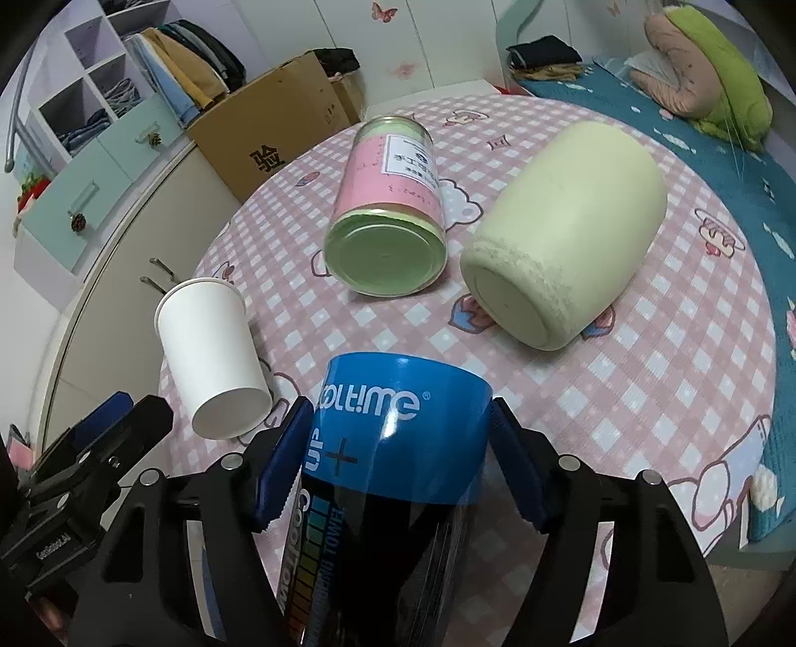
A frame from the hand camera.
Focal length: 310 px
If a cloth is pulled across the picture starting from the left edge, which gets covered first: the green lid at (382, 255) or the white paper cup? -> The white paper cup
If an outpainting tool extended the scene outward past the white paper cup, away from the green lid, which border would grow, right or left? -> Left
